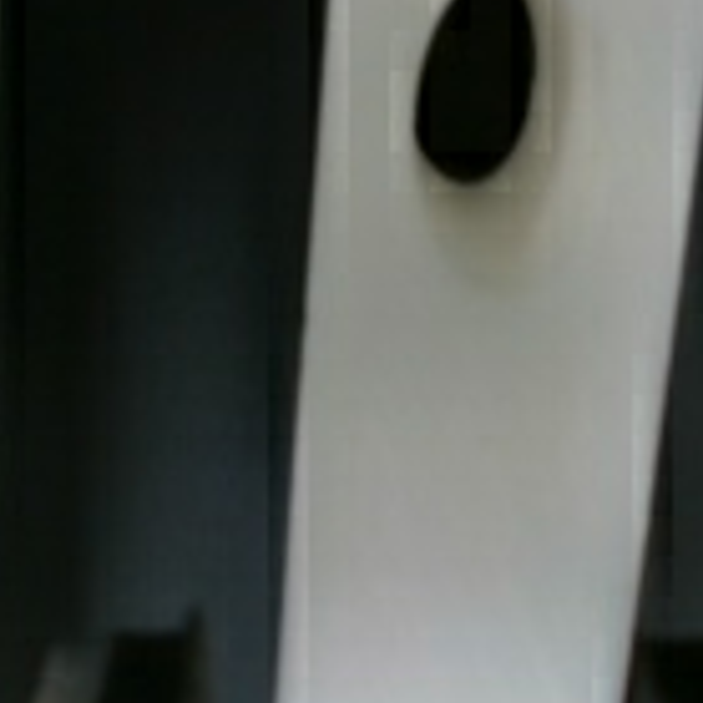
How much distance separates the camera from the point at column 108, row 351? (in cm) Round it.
10 centimeters
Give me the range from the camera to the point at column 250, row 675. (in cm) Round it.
11 centimeters
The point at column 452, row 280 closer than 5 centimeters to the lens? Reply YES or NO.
NO
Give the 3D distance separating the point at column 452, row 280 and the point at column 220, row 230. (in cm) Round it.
4 centimeters
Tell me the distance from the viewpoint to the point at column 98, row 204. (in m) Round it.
0.10 meters
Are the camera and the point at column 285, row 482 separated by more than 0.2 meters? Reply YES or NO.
NO
